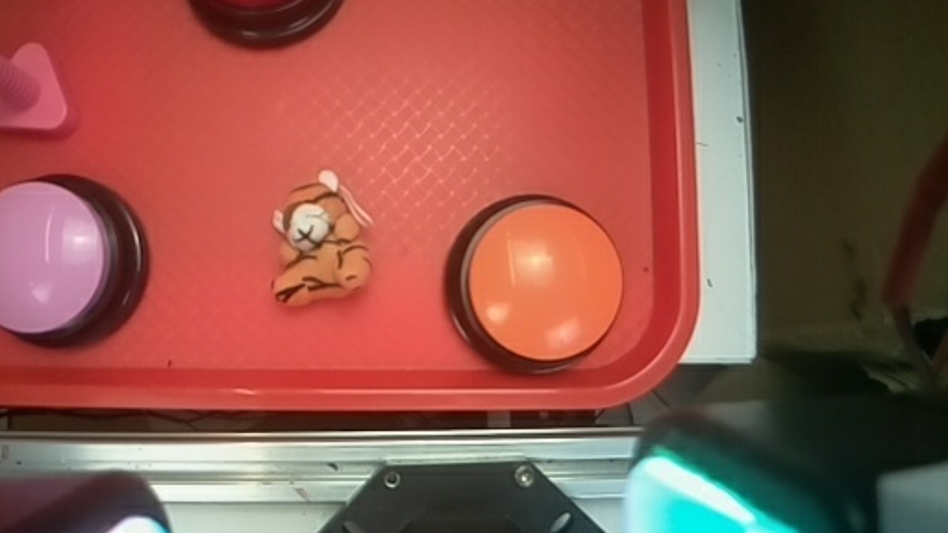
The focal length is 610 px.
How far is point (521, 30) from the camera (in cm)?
31.9
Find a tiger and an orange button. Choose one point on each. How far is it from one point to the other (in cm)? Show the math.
Tiger: pixel (323, 239), depth: about 28.3 cm
Orange button: pixel (543, 278), depth: about 27.7 cm
Difference across the image: about 10.2 cm
Depth difference = 28.3 - 27.7 = 0.6 cm
Distance = sqrt(difference across the image^2 + depth difference^2) = sqrt(10.2^2 + 0.6^2) = 10.2 cm
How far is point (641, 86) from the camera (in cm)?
31.9
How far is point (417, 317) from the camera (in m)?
0.307
